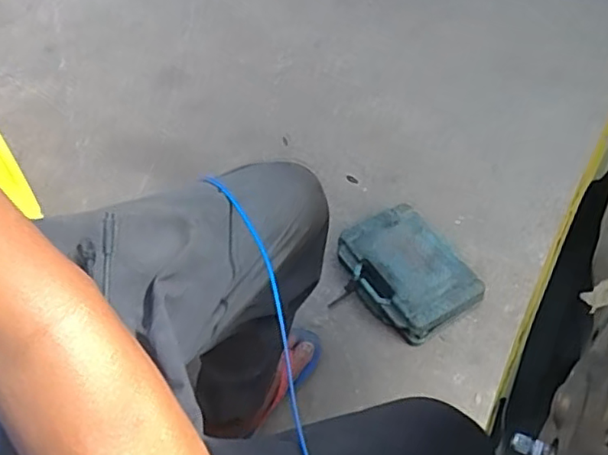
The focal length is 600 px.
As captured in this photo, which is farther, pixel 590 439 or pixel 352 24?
pixel 352 24

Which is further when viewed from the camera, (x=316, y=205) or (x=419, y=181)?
(x=419, y=181)

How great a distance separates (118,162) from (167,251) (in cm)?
79.0

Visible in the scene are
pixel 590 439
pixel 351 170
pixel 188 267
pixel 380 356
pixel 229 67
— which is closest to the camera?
pixel 590 439

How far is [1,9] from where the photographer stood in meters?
1.607

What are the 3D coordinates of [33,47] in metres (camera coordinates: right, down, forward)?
(-0.662, -0.441, 1.483)

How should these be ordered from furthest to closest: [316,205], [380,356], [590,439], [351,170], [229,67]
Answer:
[229,67] → [351,170] → [380,356] → [316,205] → [590,439]

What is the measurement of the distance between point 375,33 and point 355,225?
2.015 ft

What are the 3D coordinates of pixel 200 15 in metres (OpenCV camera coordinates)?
(-0.281, -0.579, 1.639)

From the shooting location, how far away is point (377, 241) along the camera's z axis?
43.48 inches

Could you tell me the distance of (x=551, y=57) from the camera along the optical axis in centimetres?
142.3

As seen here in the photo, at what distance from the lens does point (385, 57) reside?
1.493m

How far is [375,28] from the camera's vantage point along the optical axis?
152.5cm

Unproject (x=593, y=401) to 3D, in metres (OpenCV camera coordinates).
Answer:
(0.168, 0.101, 0.342)

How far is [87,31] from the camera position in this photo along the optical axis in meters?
1.537

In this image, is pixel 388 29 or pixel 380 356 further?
pixel 388 29

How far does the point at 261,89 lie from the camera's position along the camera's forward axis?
139.4 centimetres

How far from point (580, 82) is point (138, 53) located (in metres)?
1.066

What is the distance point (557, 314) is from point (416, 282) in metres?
0.429

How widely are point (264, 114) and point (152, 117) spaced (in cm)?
25.2

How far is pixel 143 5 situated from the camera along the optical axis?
165.1 cm

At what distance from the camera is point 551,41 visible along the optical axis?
144.5 cm

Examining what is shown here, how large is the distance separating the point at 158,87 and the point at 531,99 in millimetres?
893
